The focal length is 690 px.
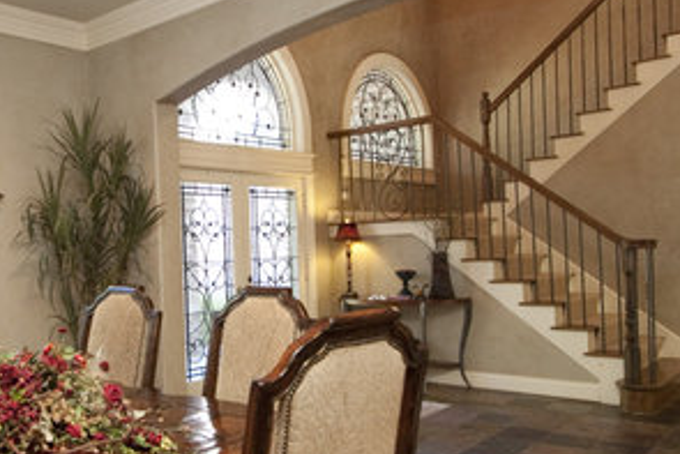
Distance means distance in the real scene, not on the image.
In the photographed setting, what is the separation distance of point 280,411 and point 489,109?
19.5 ft

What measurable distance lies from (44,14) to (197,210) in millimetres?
1772

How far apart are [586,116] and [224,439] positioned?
5.44 meters

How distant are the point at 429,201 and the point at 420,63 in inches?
63.0

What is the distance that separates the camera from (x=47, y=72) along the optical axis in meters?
4.32

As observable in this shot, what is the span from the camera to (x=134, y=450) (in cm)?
169

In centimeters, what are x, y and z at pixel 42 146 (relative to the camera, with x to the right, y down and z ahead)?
(-192, -52, 424)

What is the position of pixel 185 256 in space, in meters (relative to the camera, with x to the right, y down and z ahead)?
(-1.18, 0.23, 5.09)

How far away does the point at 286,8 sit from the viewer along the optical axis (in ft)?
11.8

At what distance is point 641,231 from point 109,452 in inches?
214

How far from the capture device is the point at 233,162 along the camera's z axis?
5.51 m

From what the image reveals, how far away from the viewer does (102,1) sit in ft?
13.4

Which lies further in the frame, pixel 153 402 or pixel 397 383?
pixel 153 402

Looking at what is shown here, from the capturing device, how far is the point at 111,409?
6.05ft

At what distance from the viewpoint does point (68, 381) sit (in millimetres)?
1828

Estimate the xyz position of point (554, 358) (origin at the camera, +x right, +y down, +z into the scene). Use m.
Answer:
(1.53, 0.97, 5.37)

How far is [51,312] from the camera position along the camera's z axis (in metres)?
4.22

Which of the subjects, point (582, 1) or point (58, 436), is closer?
point (58, 436)

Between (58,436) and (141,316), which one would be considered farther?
(141,316)

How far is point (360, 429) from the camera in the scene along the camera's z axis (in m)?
1.31

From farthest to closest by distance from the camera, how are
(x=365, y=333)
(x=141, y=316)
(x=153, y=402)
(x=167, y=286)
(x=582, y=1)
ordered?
(x=582, y=1) > (x=167, y=286) > (x=141, y=316) > (x=153, y=402) > (x=365, y=333)

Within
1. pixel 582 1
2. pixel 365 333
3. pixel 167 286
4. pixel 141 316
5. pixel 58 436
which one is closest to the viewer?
pixel 365 333

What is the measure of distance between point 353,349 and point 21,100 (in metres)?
3.67
